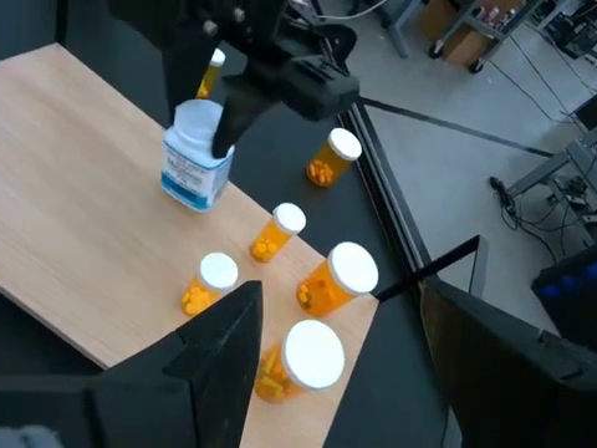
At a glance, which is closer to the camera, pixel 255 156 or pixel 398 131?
pixel 255 156

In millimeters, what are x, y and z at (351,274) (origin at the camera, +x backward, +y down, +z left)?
(-317, 40, -42)

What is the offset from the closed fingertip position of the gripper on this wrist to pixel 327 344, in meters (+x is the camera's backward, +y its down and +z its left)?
(-0.162, 0.062, -0.008)

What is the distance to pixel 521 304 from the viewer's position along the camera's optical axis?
2126 mm

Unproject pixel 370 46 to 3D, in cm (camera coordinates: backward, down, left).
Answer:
(-294.5, -130.4, -52.7)

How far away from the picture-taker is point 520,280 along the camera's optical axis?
2.25 meters

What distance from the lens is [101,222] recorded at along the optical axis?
31.1 centimetres

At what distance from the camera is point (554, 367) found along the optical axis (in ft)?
0.20

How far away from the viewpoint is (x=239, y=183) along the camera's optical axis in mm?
463

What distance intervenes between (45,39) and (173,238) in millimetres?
291

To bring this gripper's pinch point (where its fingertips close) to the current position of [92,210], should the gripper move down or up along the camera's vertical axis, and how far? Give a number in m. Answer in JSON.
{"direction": "up", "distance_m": 0.029}

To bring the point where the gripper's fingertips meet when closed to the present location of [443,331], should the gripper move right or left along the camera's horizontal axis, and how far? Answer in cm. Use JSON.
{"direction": "right", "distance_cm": 2.1}

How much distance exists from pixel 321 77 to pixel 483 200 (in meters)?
2.59

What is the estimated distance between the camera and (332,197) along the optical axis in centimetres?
52.9

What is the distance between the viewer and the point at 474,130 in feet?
10.04

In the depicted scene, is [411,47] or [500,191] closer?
[500,191]

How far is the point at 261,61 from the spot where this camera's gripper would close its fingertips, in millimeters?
188

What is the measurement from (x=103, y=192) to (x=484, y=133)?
3.29 meters

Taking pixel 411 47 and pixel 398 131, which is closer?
pixel 398 131

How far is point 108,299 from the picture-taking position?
0.931 ft

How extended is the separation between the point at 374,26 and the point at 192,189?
331.0 cm

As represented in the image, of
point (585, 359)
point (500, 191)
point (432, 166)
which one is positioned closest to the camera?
point (585, 359)

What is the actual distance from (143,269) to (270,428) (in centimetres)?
15.1

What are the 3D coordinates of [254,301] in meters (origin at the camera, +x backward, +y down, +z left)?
(-0.091, 0.018, 0.010)

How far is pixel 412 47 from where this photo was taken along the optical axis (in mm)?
3331

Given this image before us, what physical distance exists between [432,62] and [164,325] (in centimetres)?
360.8

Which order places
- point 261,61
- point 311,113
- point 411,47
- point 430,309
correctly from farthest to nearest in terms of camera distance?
point 411,47, point 261,61, point 311,113, point 430,309
